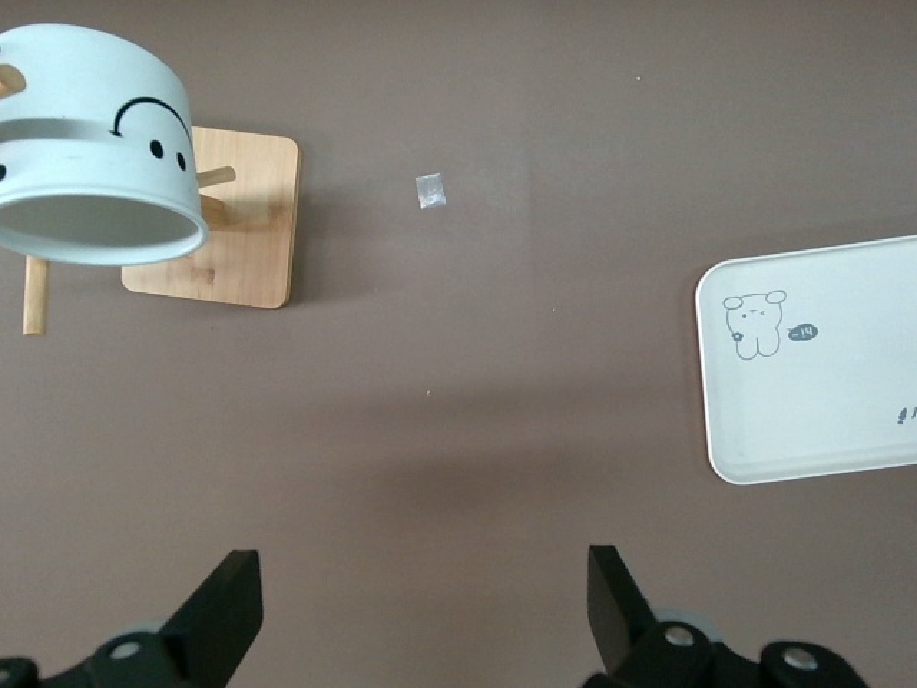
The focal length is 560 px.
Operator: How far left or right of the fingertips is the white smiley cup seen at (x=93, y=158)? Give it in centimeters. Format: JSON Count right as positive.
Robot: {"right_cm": -15.2}
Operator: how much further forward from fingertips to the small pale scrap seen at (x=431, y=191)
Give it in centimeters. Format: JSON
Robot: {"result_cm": 37.9}
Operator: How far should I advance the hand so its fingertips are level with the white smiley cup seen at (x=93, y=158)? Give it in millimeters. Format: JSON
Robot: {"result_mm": 90}
